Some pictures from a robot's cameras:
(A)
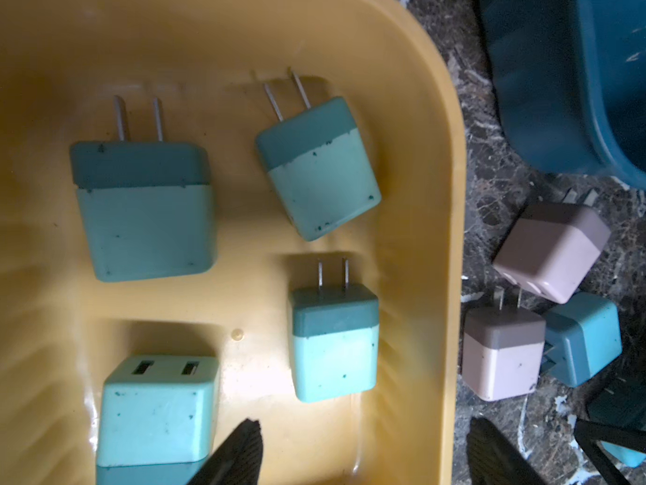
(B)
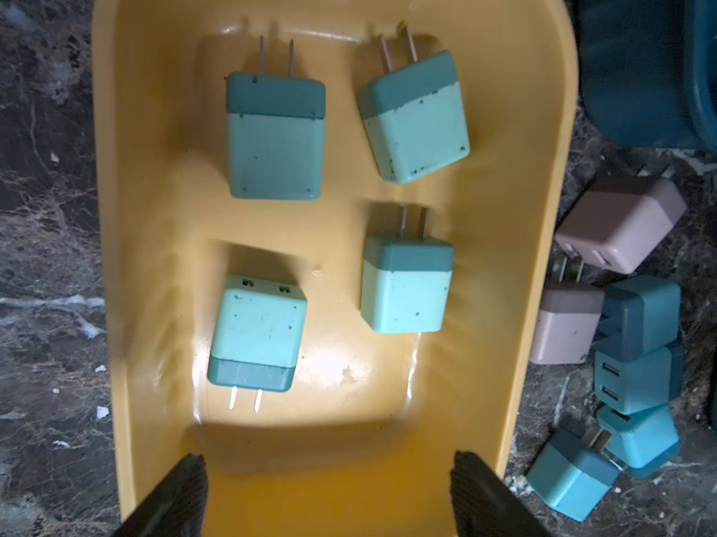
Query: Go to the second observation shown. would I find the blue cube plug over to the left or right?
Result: Right.
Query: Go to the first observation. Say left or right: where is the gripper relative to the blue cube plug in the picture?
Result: Right.
